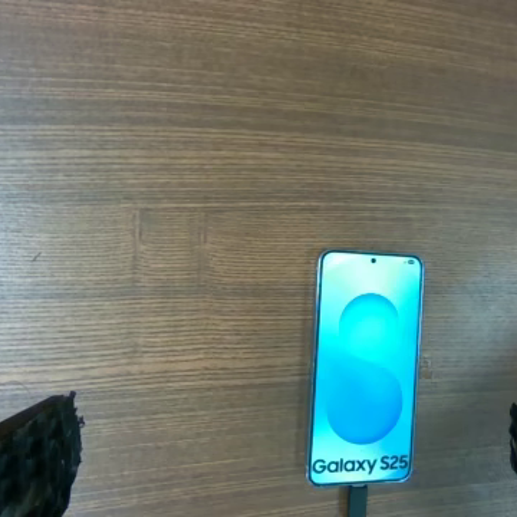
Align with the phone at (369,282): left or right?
right
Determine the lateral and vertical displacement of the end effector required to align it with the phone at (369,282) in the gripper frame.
right: 4.1 cm, down: 6.9 cm
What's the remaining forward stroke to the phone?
~18.7 cm
